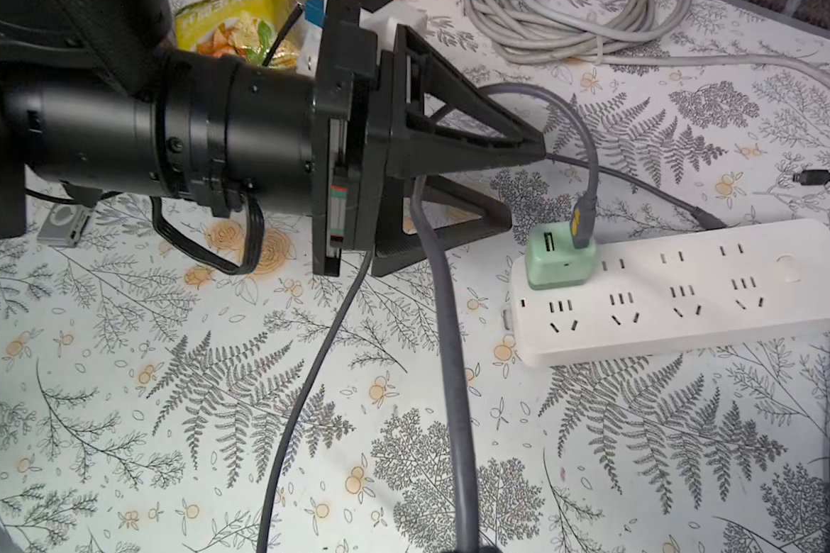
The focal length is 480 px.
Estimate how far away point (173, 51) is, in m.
0.185
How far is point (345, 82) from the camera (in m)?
0.180
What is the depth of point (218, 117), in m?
0.185
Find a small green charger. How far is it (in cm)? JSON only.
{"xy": [557, 264], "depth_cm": 31.1}
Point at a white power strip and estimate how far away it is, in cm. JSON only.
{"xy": [750, 282], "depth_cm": 32.8}
